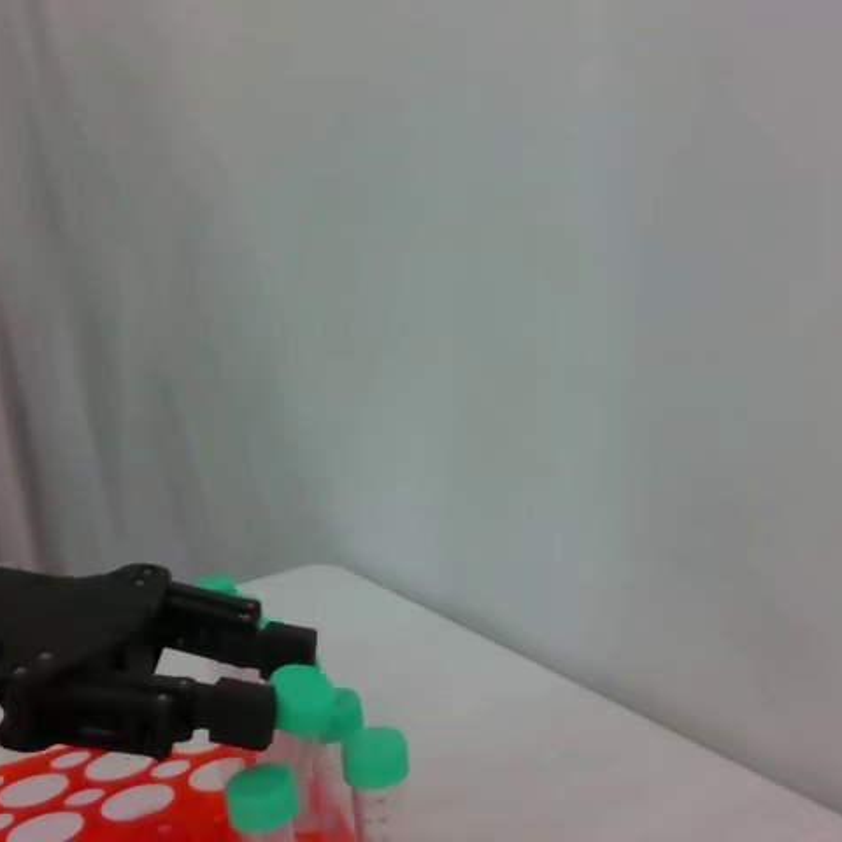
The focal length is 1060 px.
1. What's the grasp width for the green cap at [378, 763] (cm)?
2.0 cm
